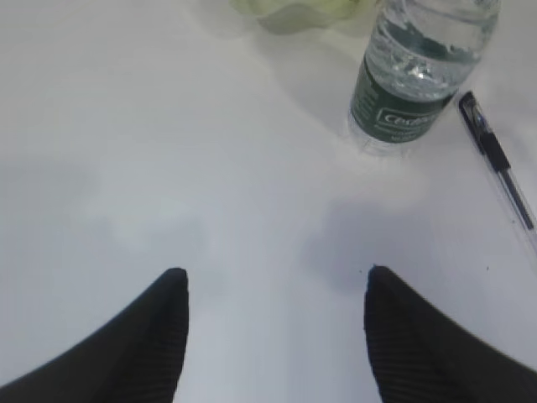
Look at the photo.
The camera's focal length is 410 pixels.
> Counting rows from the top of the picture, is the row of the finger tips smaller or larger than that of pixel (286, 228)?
larger
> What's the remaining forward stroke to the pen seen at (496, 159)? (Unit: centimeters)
~19.0 centimetres
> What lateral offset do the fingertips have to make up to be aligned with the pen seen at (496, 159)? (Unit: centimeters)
16.2 centimetres to the right
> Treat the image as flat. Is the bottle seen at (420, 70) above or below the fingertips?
above
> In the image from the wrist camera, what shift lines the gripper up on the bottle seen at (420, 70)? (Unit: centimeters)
7.6 centimetres to the right, then 5.2 centimetres up
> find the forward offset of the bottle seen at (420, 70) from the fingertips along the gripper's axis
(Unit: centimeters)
~12.2 centimetres
